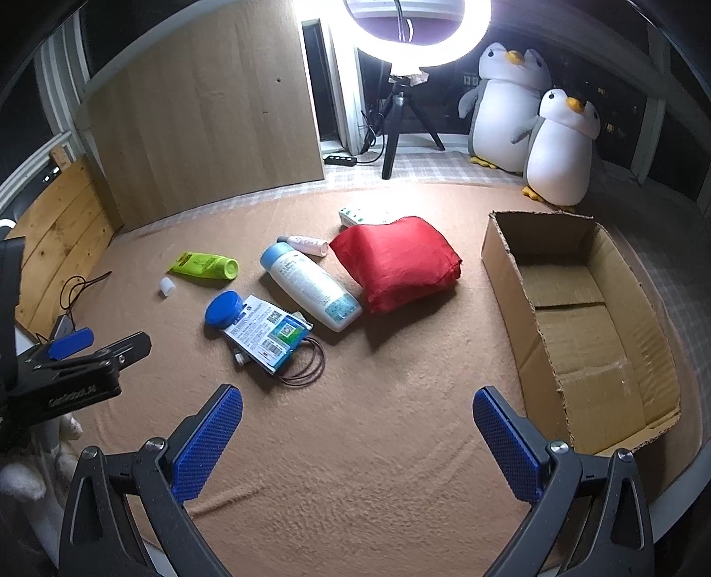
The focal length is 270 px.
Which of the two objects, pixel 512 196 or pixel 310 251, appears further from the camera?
pixel 512 196

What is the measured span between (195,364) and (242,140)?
1.297ft

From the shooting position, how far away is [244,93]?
1.110ft

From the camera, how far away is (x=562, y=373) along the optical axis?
20.1cm

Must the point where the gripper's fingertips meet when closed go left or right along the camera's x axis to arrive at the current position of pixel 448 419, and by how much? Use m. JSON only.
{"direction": "right", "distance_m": 0.074}

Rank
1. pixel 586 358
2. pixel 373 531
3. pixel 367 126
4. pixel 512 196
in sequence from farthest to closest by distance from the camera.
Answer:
pixel 367 126 → pixel 512 196 → pixel 586 358 → pixel 373 531

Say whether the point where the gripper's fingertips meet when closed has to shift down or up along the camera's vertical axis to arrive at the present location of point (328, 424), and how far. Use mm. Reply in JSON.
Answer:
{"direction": "down", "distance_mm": 61}

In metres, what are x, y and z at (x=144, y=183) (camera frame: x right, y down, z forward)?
(-0.483, -0.285, 0.436)

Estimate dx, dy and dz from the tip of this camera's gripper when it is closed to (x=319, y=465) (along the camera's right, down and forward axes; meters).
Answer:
(-0.031, 0.091, 0.065)

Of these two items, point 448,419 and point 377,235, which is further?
point 377,235

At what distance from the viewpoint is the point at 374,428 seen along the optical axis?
0.208 metres

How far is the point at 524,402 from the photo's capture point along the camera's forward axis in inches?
7.83

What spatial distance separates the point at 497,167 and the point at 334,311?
1.481 ft

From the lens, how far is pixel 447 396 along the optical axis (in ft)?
0.708

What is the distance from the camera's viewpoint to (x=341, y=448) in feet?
0.662

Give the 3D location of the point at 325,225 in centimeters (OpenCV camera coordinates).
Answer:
(-4.4, -11.6, 37.2)

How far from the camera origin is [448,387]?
8.66 inches

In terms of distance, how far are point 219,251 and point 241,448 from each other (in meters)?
0.289

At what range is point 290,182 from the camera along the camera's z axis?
1.524ft

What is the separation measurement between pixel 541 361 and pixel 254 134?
52.8cm

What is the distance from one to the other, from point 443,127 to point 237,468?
695mm

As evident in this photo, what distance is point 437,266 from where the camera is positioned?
258mm

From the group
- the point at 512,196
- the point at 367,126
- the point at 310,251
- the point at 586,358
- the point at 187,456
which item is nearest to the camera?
the point at 187,456

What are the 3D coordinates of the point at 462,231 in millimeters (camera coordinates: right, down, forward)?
(139, -100, 331)

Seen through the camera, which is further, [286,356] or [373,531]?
[286,356]

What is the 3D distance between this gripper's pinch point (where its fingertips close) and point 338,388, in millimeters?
111

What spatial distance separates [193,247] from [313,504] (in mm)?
417
